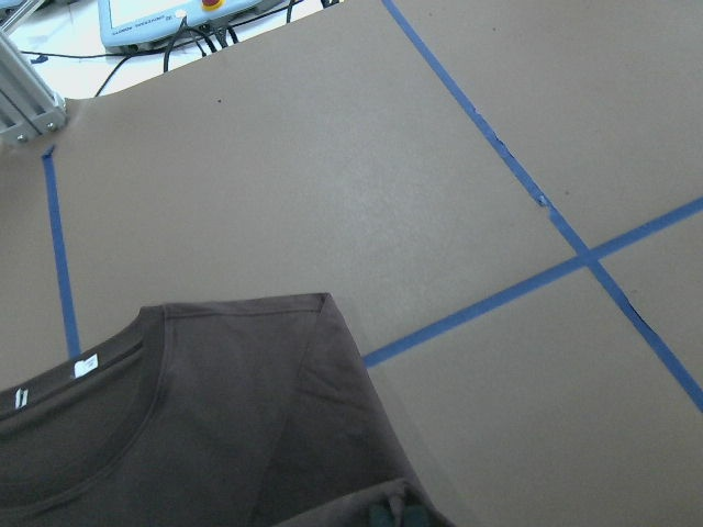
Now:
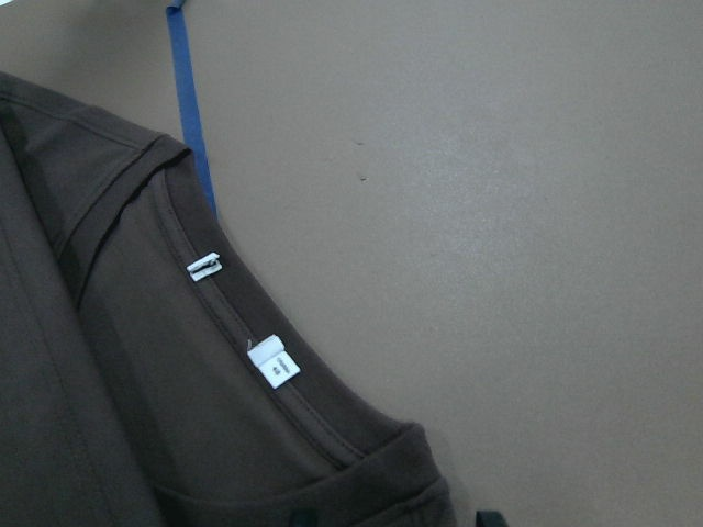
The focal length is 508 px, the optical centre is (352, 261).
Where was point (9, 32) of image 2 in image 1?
out of view
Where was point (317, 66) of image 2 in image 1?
[125, 183]
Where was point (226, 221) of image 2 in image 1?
[73, 275]
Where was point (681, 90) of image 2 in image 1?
[304, 178]
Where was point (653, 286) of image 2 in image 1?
[269, 280]
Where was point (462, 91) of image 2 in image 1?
[198, 190]
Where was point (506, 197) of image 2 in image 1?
[211, 245]
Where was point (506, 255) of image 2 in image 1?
[206, 274]
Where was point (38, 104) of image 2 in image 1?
out of view
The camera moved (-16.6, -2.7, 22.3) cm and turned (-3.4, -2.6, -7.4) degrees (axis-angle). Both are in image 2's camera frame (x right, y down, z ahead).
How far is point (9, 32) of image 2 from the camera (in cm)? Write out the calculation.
Match in image 1: out of view, so can't triangulate
Depth by eye ~ 31.8 cm
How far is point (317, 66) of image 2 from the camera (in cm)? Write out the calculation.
Match in image 1: (125, 183)
Lens distortion: small
Without the rotation = (125, 183) rotated by (3.4, 2.6, 7.4) degrees = (163, 127)
Shift in x = 163 - 317 = -154 px
Pixels from centre = 163 - 352 = -189 px
Depth = (focal length * move right - pixels from centre * move ahead) / shift = (508 * (-16.6) - (-189) * 22.3) / (-154) = (-8432.8 - (-4214.7)) / (-154) = -4218.1 / (-154) = 27.4 cm
